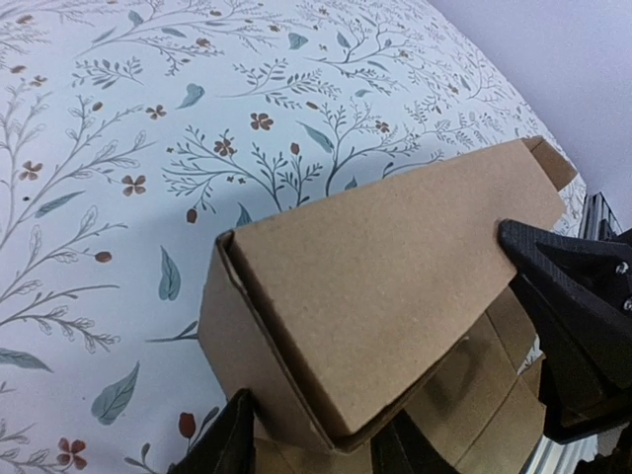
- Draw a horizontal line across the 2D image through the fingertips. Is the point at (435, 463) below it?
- Yes.
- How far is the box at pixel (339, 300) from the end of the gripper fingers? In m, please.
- About 0.042 m straight-line.
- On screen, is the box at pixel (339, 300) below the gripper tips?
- No.
